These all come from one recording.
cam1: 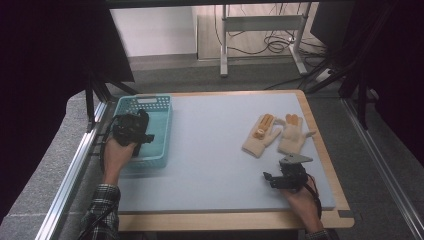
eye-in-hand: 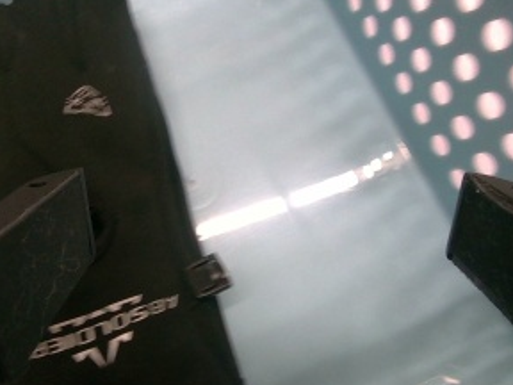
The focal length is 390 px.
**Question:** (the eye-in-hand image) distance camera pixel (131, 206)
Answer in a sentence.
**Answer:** Its depth is about 12.8 cm.

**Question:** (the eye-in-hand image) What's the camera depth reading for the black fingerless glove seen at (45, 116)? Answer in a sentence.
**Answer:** I'd say 13.2 cm.

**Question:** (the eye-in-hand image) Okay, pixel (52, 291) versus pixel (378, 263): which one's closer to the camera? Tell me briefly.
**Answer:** Should be pixel (52, 291).

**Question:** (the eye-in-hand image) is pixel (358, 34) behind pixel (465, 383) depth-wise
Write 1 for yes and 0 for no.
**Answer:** 1

